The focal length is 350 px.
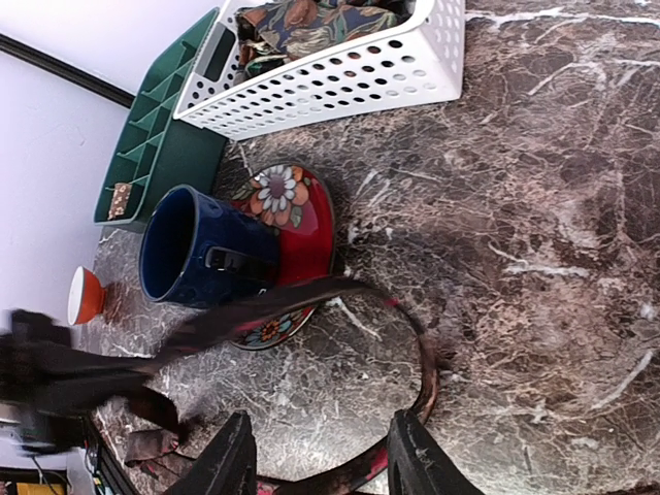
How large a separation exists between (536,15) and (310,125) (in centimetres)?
22.1

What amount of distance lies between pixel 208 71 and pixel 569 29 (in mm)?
360

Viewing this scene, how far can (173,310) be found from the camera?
395mm

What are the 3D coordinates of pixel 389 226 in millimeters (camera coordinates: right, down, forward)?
(47, -15, 236)

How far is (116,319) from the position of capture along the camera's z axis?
20.69 inches

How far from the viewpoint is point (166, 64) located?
50.7 centimetres

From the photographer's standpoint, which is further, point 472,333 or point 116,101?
point 116,101

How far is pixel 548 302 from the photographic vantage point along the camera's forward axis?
15.8 cm

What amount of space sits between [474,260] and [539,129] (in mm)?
93

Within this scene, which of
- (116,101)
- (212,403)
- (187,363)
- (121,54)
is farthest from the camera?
(116,101)

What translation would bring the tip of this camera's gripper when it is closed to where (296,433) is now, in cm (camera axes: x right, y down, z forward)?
(-1.8, 8.6, 14.5)

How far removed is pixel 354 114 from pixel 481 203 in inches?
5.31

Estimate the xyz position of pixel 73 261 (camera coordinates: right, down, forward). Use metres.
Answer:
(-0.588, 0.032, 0.701)

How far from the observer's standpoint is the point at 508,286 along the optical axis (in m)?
0.175

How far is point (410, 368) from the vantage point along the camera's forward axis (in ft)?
0.653

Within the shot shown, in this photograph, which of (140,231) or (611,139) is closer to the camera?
(611,139)

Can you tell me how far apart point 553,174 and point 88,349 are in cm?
81.3

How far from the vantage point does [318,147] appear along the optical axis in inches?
11.91

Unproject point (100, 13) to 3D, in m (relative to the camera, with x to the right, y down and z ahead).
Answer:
(-0.408, -0.434, 0.467)

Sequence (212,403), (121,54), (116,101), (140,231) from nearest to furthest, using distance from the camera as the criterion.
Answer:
(212,403) < (140,231) < (121,54) < (116,101)

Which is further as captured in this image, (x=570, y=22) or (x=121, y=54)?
(x=121, y=54)

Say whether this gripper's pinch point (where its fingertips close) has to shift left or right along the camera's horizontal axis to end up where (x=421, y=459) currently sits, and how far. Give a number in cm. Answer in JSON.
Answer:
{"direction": "right", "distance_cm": 2.2}

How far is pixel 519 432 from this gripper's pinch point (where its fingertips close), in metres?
0.126

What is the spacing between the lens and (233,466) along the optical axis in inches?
2.82

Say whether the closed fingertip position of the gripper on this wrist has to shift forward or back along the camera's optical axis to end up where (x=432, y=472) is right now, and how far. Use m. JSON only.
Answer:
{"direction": "back", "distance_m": 0.032}

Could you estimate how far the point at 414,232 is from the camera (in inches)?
8.76

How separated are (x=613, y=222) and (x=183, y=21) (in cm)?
66.0
